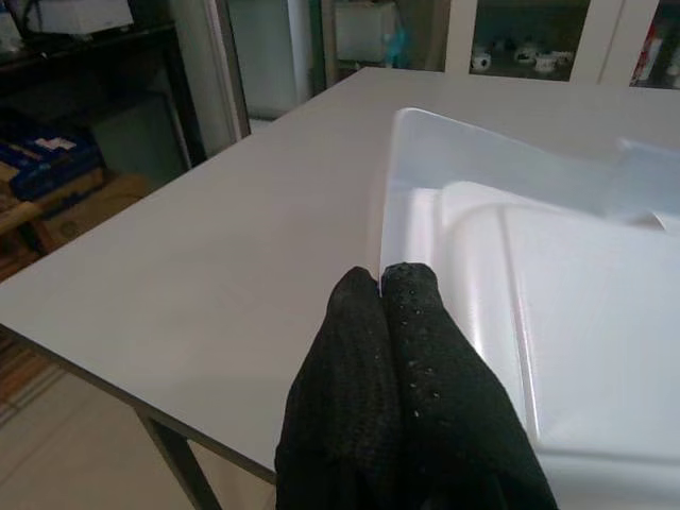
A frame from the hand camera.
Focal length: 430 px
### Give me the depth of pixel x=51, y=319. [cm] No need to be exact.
It's about 29 centimetres away.

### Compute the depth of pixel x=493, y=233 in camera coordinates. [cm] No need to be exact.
12 centimetres, roughly.

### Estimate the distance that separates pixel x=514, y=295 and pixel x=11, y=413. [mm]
Looks like 1212 millimetres.

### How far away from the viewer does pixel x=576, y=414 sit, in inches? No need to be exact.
I'd say 4 inches.

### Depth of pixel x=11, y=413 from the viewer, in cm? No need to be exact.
It's 96 centimetres away.

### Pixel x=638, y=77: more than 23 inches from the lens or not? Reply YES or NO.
YES.

